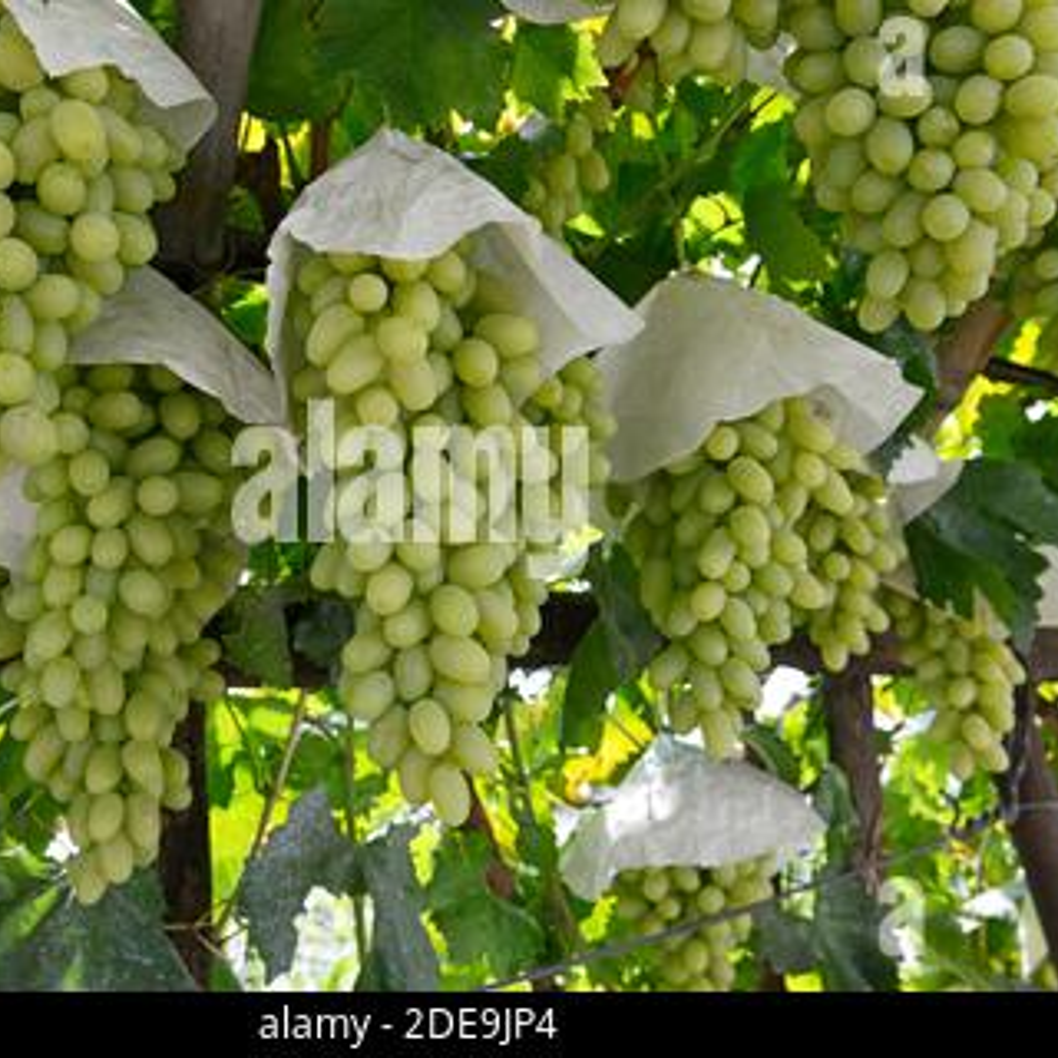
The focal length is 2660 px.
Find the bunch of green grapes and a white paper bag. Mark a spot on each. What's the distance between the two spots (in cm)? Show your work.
Bunch of green grapes: at (451, 500), depth ≈ 117.0 cm
White paper bag: at (104, 342), depth ≈ 121.3 cm
Difference in the image plane ≈ 17.3 cm
Depth difference = 121.3 - 117.0 = 4.3 cm
Total distance = √(difference in the image plane² + depth difference²) = √(17.3² + 4.3²) = 17.8 cm
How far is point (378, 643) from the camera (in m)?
1.173
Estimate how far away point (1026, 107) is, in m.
1.169
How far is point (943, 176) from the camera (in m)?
1.168
